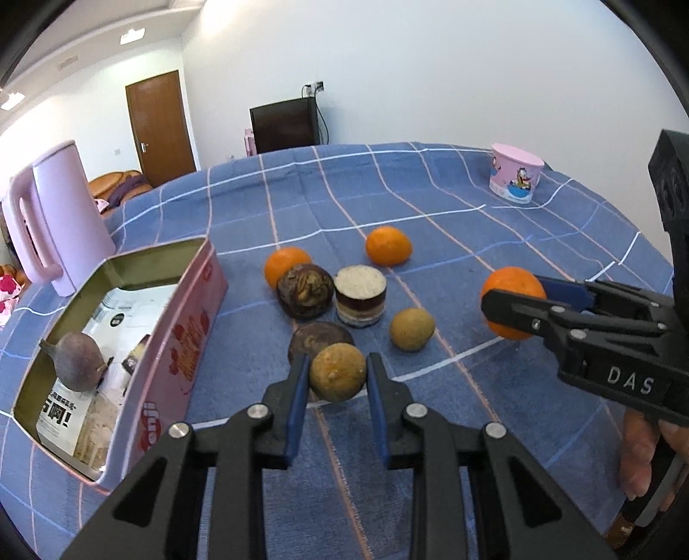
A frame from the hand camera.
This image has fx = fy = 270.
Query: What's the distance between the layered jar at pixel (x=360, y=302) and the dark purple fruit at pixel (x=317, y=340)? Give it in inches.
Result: ~1.5 inches
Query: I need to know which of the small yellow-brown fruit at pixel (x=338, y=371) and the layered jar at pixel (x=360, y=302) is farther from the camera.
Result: the layered jar
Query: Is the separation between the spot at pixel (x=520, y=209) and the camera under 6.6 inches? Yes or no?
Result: no
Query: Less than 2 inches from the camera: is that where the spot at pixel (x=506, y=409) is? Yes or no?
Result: no
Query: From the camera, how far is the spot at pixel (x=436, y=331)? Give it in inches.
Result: ~6.6 inches
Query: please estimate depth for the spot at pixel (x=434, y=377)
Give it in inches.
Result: ~5.6 inches
